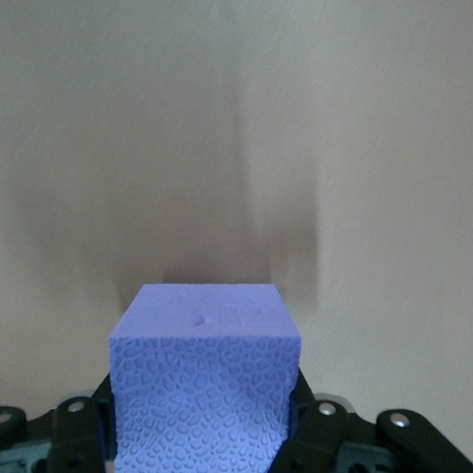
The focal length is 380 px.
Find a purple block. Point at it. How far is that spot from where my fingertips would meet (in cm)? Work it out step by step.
Where the fingertips would meet: at (208, 385), depth ~ 16.4 cm
Purple block: at (204, 355), depth ~ 11.8 cm
Ahead = object depth - fingertip depth = 11.8 - 16.4 = -4.6 cm
Right of the fingertips ~ 0.2 cm
Down from the fingertips ~ -2.7 cm
Straight-line distance = sqrt(ahead**2 + right**2 + down**2) = sqrt((-4.6)**2 + 0.2**2 + (-2.7)**2) = 5.3 cm
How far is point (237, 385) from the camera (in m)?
0.12
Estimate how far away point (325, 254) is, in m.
0.18
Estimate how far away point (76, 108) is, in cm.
16.9
